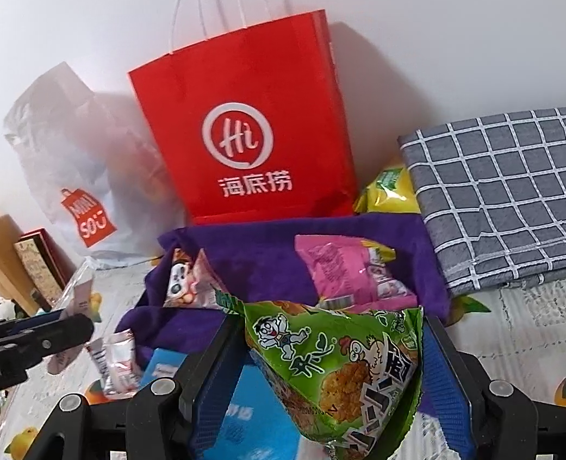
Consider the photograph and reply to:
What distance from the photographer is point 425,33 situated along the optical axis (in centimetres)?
35.4

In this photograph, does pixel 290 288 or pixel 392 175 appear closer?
pixel 290 288

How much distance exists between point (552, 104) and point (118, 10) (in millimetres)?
675

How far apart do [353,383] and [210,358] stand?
0.134 feet

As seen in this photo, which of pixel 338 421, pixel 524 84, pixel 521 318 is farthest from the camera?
pixel 524 84

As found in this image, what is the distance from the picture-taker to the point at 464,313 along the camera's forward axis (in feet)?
0.918

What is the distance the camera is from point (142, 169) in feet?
1.460

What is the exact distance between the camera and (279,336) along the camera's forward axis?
0.095 meters

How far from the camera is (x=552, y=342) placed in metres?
0.220

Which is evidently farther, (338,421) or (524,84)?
(524,84)

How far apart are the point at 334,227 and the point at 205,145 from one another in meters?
0.184

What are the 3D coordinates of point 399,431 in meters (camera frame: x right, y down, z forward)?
(0.037, 0.068, 0.093)

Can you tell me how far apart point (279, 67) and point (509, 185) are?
0.298 metres

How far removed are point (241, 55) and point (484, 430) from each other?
35.3 centimetres

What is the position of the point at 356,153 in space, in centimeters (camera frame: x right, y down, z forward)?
(10.7, -11.4, 47.5)

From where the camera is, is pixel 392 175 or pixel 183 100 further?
pixel 392 175

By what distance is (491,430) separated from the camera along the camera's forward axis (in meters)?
0.054

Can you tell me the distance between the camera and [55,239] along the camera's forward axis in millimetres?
752

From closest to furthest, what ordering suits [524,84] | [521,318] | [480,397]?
[480,397] → [521,318] → [524,84]

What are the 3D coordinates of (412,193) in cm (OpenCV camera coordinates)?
(15.6, -4.4, 38.1)

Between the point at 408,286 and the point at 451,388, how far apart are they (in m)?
0.259

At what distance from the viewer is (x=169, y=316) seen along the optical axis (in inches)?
15.20

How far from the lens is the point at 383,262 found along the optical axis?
311 mm
